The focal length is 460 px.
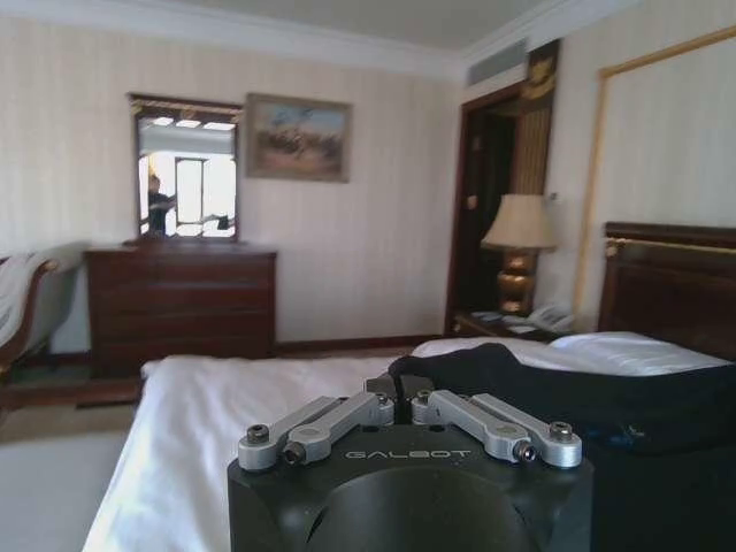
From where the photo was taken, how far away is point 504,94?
3.25 m

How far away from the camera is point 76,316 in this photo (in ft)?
10.36

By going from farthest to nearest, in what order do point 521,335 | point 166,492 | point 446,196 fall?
point 446,196, point 521,335, point 166,492

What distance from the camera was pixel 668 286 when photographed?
2.05 m

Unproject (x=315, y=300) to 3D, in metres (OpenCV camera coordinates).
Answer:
(-0.452, 0.150, 3.751)

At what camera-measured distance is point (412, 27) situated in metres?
3.28

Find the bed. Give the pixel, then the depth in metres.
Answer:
[196, 426], 1.193 metres

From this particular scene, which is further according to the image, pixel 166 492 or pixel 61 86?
pixel 61 86

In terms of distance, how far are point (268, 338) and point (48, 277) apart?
1341 millimetres

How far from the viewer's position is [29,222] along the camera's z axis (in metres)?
3.01

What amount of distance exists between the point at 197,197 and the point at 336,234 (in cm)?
109.6

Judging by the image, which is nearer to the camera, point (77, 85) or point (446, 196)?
point (77, 85)

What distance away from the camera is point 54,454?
132.7 cm

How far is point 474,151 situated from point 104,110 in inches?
109.94

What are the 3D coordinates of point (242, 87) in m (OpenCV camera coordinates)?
(-0.940, -1.426, 3.301)

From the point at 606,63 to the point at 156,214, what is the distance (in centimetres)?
298.8

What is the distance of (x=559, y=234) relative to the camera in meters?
2.75

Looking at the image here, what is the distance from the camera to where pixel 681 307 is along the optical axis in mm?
1993
